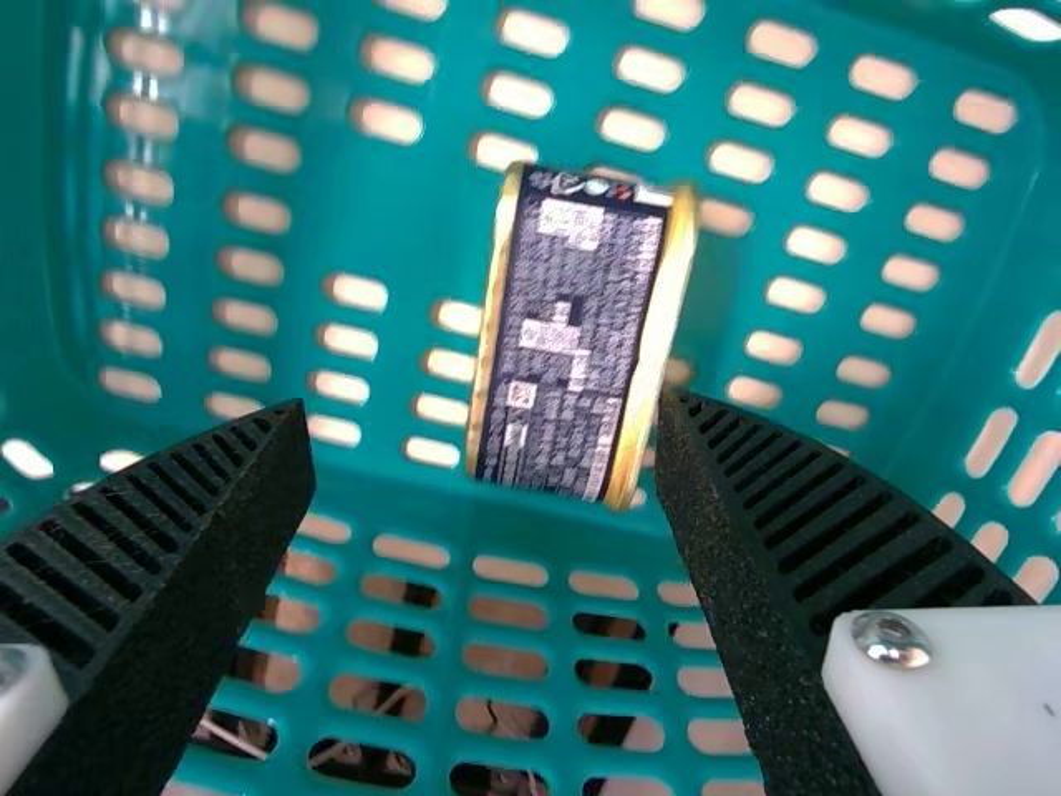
Q1. Does the screw at 882,634 come before or after the image centre in a left-to-right scan?
A1. after

Q2. If the camera swivels sideways, in which direction, left or right, is the screw at 882,634 lost before it is ever centred?
A2. left

Q3. Is the teal basket at 249,198 more or less of a hazard to an arm working on the right side of the view than to one on the left?
A3. less

